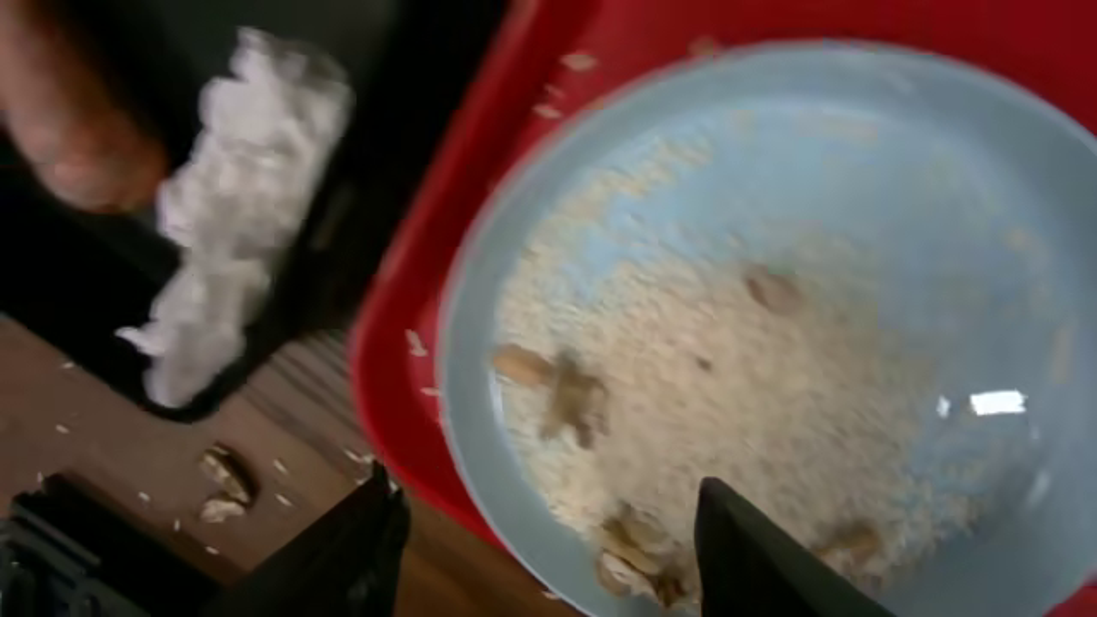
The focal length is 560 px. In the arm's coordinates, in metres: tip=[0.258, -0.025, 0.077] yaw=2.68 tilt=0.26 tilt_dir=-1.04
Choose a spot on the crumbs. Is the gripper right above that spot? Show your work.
Crumbs: pixel (720, 395)
Where the gripper would land: (604, 344)
Error right in the image ≈ 0.035 m
Error up in the image ≈ -0.013 m
Image right, in the arm's axes = (cos(yaw), sin(yaw)) = (cos(2.68), sin(2.68)) = (-0.895, 0.445)
Image up, in the arm's axes = (-sin(yaw), cos(yaw)) = (-0.445, -0.895)
Move = error right * image right + error up * image up = 0.035 * (-0.895, 0.445) + (-0.013) * (-0.445, -0.895) = (-0.026, 0.027) m
Target = tip + move = (0.258, -0.025) + (-0.026, 0.027) = (0.232, 0.002) m
Distance to move = sqrt((-0.026)^2 + 0.027^2) = 0.037 m
Lined up (within 0.02 m)? 0.037 >= 0.02, so no
